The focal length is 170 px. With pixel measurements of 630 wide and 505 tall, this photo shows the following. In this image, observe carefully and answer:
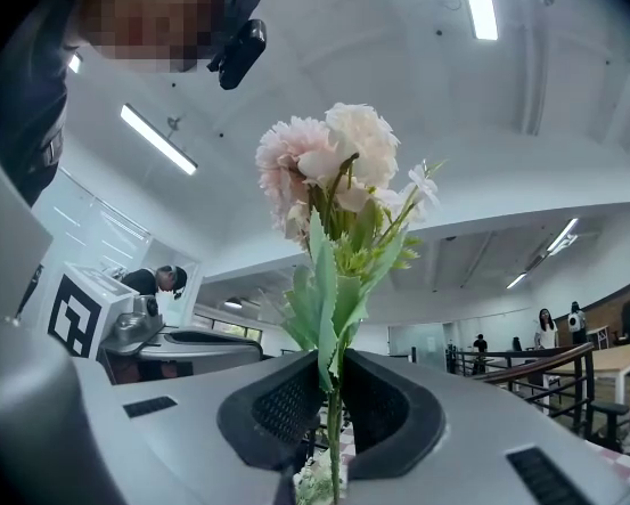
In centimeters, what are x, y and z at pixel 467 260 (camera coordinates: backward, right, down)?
(-410.9, 463.9, 16.8)

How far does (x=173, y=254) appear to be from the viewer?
3.091 meters

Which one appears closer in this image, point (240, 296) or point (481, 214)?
point (481, 214)

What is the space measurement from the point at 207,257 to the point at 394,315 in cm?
688.5

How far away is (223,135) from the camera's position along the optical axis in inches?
101.61

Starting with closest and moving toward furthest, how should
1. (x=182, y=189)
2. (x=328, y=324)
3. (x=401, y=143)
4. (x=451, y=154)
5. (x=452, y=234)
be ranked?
(x=328, y=324) < (x=452, y=234) < (x=451, y=154) < (x=401, y=143) < (x=182, y=189)

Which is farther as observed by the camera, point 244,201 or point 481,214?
point 244,201

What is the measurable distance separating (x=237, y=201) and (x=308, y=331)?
14.010 ft

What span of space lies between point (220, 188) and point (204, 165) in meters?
0.591

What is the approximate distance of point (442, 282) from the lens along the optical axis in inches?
212.38

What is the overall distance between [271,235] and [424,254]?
161.34 inches

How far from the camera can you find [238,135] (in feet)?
8.475

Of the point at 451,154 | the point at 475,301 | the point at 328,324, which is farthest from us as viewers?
the point at 475,301

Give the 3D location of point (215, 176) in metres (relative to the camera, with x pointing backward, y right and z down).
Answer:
(-3.246, -2.067, -1.595)

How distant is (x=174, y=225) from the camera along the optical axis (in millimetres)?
3085

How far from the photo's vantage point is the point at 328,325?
0.282 ft

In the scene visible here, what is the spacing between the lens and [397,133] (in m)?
2.307

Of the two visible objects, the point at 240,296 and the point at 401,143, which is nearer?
the point at 401,143

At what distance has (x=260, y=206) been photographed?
354.3 centimetres

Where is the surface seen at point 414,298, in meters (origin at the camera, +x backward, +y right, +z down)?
(-6.306, 4.110, 1.870)

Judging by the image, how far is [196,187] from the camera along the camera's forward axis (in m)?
3.352

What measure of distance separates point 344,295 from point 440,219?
1860 millimetres

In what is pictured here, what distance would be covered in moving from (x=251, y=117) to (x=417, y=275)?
20.351 feet
